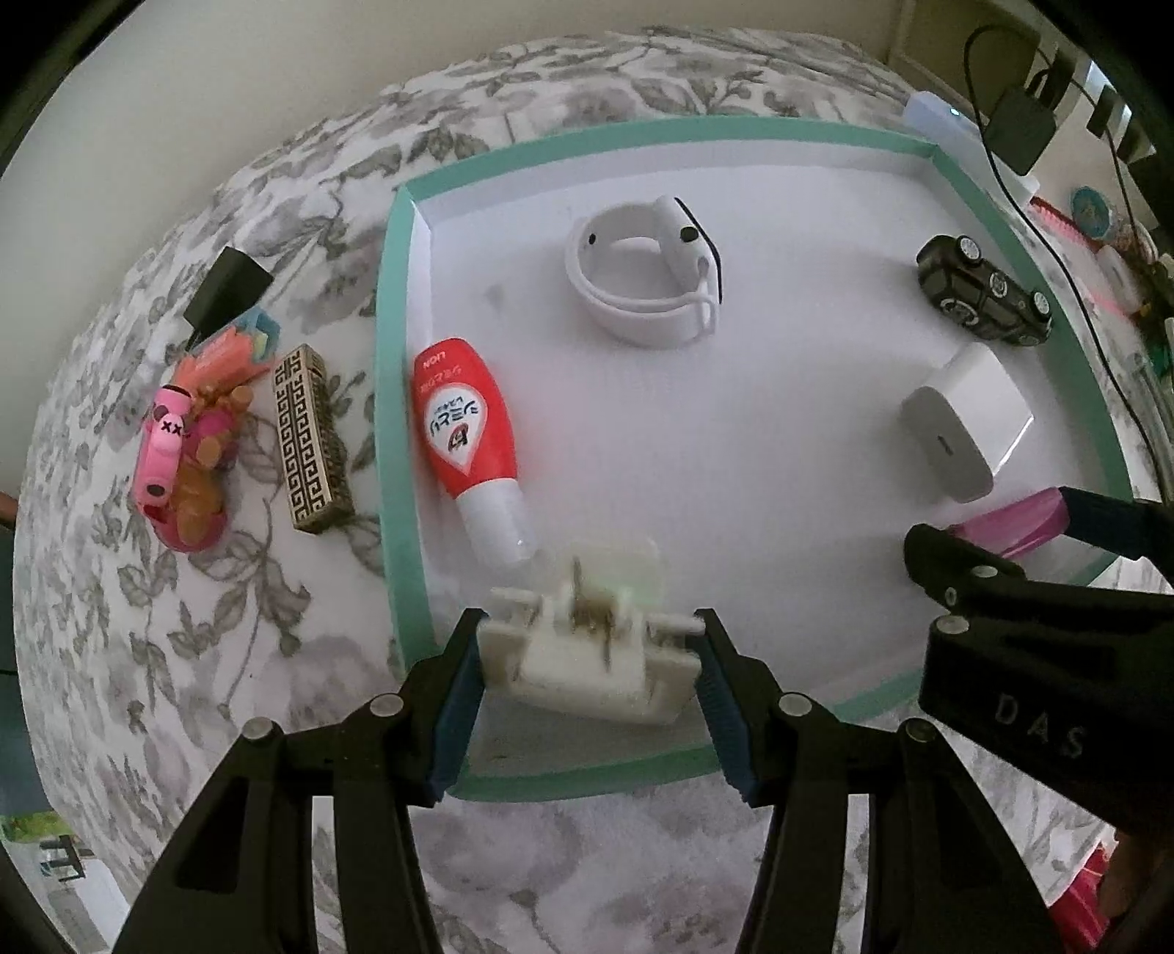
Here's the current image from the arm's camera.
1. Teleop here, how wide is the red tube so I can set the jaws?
1.0 in
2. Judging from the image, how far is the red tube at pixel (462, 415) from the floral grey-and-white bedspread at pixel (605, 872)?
6.2 in
